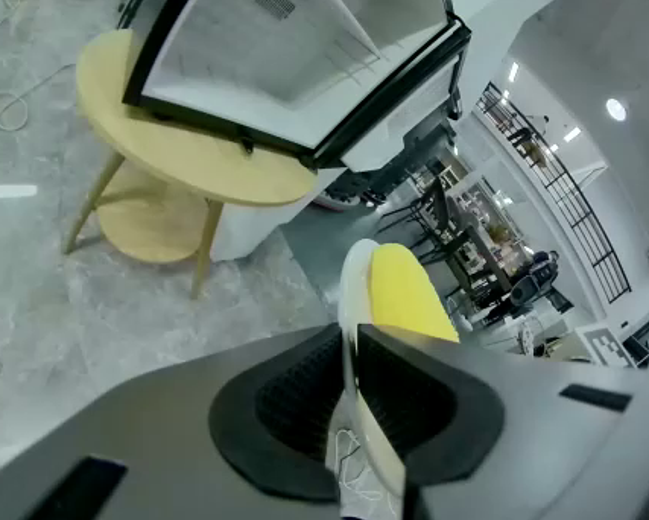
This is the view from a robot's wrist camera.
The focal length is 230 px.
<question>Find the depth of the point seen at (351, 283). In centimeters, please.</question>
<answer>13.4 cm</answer>
<question>Of pixel (151, 193) and pixel (430, 253), which has the smaller depth?</question>
<answer>Pixel (151, 193)</answer>
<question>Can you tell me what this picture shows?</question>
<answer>A tilted wide-angle view from a gripper in a bright indoor space, with a light wooden two-tier table holding a black-framed clear-sided box, a white and yellow seat-like object, and a railing in the background.</answer>
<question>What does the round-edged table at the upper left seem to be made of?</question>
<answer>Light-coloured wood</answer>
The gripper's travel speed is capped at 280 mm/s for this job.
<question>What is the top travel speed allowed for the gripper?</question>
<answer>280 mm/s</answer>
<question>Quick one: depth of pixel (251, 339) in centimeters?</question>
<answer>98.6 cm</answer>
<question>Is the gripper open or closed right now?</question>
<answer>Closed, or very nearly</answer>
